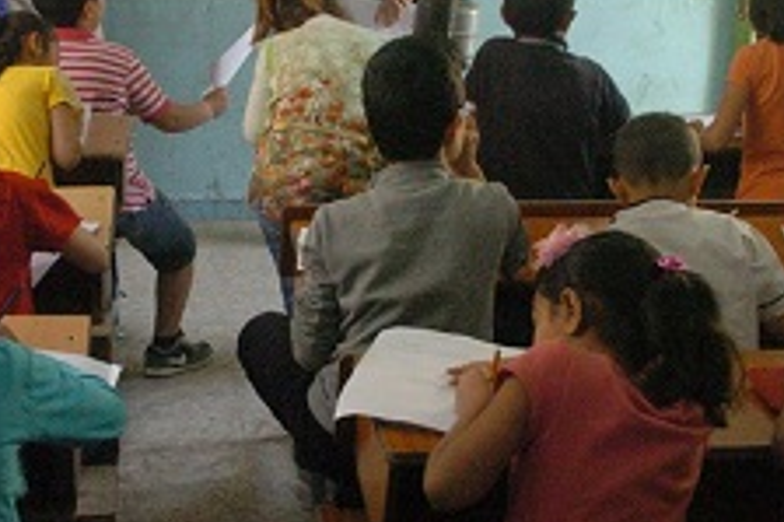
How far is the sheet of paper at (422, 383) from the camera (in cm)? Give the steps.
Edges: (335, 417), (498, 348)
True size ≈ 23.9 cm
Size in pixels = √((498 - 335)² + (417 - 348)²) = 177 px
Focal length ≈ 1380 px
Distance = focal length · true size / size in pixels = 1380 · 23.9 / 177 = 186.3 cm
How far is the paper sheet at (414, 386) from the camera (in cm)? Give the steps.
Edges: (334, 417), (516, 352)
True size ≈ 25.9 cm
Size in pixels = √((516 - 334)² + (417 - 352)²) = 193 px
Distance = focal length · true size / size in pixels = 1380 · 25.9 / 193 = 185.2 cm
